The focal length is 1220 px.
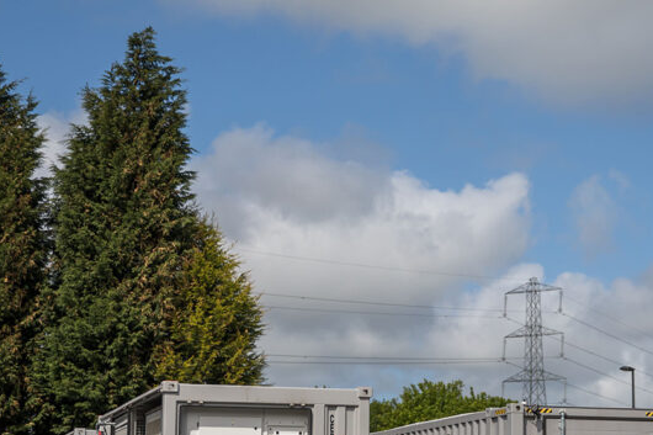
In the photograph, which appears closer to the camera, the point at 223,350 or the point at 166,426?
the point at 166,426

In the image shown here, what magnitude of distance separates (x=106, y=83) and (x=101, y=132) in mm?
1845

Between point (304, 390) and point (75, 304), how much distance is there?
2264 cm

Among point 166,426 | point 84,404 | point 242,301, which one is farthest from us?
point 242,301

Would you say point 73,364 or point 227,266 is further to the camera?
point 227,266

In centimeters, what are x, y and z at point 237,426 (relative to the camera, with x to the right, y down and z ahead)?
(-101, 238, 1394)

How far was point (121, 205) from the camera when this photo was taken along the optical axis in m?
37.6

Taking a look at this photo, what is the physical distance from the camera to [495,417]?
1552 cm

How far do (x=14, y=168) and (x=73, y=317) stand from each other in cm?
539

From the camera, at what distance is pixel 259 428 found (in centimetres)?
1401

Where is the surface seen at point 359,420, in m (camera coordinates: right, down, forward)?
(0.38, 2.36, 14.13)

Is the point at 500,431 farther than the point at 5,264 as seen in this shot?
No

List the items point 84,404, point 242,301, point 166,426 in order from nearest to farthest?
point 166,426, point 84,404, point 242,301

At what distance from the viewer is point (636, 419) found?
1552 cm

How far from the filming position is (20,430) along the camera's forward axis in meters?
35.6

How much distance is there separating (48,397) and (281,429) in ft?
74.7

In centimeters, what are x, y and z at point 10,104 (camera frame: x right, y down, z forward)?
(-975, -348, 3920)

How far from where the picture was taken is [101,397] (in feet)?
113

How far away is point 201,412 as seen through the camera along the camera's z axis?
1386 cm

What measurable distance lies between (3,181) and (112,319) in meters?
5.74

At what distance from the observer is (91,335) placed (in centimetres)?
3506

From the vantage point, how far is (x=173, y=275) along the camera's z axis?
3703cm

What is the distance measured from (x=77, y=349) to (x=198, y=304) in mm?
5460
